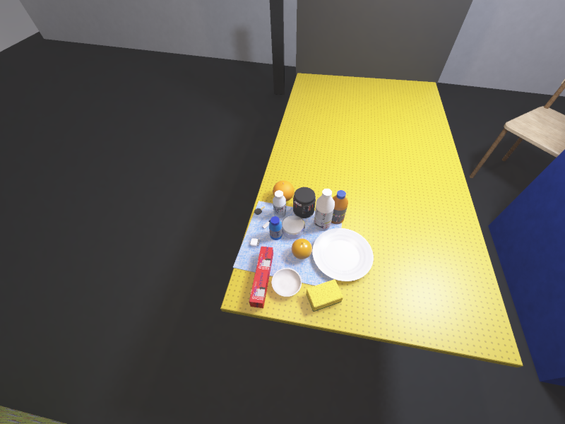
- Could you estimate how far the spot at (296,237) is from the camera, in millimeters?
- About 961 mm.
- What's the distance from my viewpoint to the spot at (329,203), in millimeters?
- Somewhere near 883 mm.
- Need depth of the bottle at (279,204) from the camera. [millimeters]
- Around 965 mm.
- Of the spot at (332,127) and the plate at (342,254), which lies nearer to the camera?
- Should be the plate at (342,254).
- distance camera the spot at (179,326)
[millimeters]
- Maybe 1452 mm.
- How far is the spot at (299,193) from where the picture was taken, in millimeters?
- Roughly 974 mm from the viewpoint.
